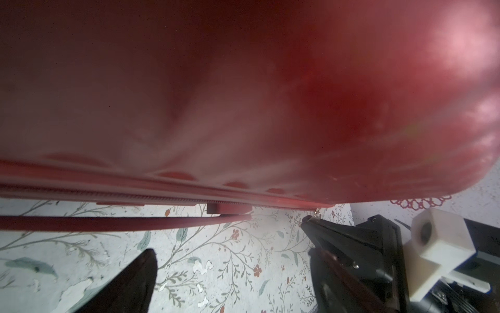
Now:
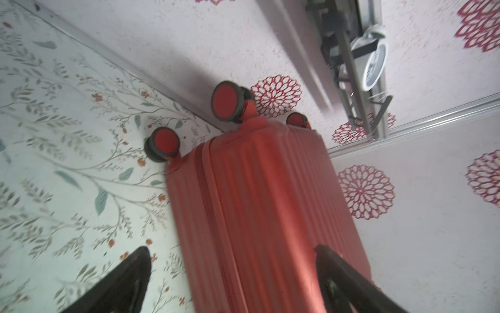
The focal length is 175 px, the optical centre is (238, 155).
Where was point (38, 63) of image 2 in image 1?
out of view
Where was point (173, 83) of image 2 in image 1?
out of view
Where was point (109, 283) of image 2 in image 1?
on the gripper
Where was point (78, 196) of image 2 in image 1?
out of view
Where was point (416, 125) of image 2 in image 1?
out of view
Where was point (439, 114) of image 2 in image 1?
out of view
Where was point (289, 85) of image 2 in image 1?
out of view
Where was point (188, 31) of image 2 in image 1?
out of view
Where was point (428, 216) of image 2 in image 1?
out of view
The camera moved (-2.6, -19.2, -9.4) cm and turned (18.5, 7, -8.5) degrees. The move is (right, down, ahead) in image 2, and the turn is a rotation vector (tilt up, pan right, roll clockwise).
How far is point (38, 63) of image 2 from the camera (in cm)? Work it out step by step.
Match in image 1: out of view, so can't triangulate
Estimated depth ~ 25.6 cm
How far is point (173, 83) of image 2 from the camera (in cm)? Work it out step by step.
Match in image 1: out of view, so can't triangulate
Estimated depth ~ 44.5 cm
